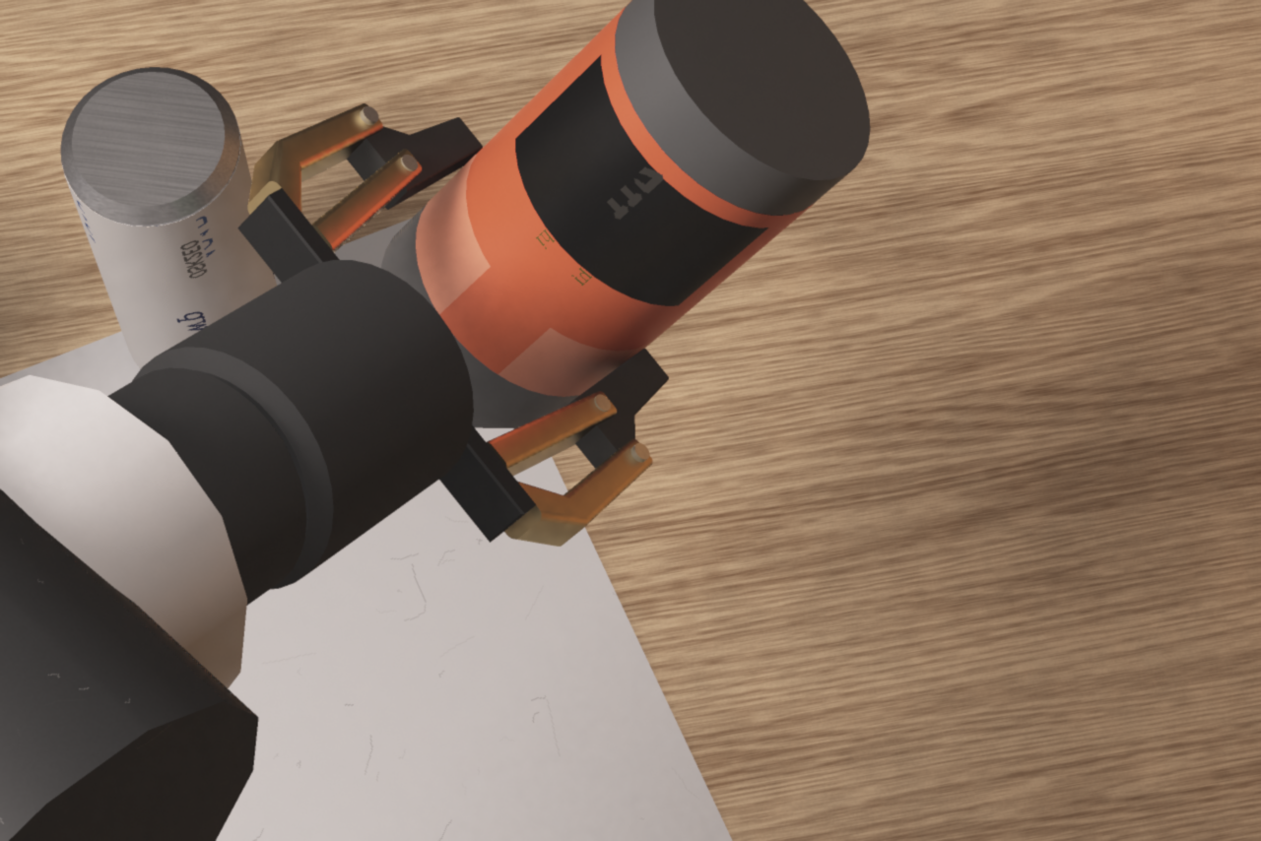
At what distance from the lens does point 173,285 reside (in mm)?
877

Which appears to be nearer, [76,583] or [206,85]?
[76,583]

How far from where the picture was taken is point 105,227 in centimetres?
84.9

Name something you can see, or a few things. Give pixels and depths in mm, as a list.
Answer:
- bottle (630, 192): 662 mm

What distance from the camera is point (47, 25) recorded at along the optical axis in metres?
1.016

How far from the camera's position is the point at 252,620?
929 mm

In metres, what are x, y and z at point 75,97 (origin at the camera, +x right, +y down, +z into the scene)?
(-0.194, -0.113, 1.004)

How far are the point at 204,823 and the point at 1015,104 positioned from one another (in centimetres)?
54.2

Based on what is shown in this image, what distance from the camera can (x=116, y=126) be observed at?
0.848 meters

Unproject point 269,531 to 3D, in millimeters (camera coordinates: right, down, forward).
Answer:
(-74, 23, 589)

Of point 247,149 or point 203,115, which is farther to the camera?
point 247,149

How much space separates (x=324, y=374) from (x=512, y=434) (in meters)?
0.070

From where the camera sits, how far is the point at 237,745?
1.740 feet

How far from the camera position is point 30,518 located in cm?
52.5

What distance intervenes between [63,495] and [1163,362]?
1.707 ft

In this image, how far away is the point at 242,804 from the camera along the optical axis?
2.971ft

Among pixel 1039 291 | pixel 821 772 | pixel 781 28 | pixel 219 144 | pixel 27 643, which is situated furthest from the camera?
pixel 1039 291

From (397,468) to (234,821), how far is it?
31.2 centimetres
